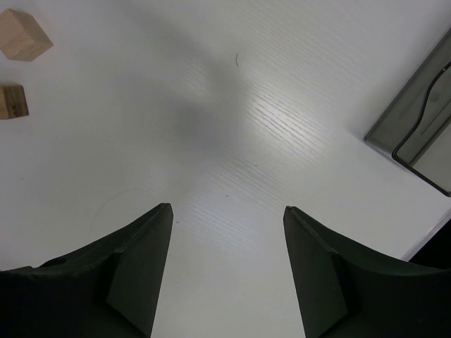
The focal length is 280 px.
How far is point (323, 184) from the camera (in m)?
0.318
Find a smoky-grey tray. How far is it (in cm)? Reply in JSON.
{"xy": [423, 134], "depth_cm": 30.3}
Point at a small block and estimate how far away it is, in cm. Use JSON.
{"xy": [13, 101], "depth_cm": 26.2}
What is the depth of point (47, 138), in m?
0.290
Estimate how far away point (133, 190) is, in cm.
31.2
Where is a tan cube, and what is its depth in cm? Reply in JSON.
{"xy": [25, 34], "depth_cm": 23.6}
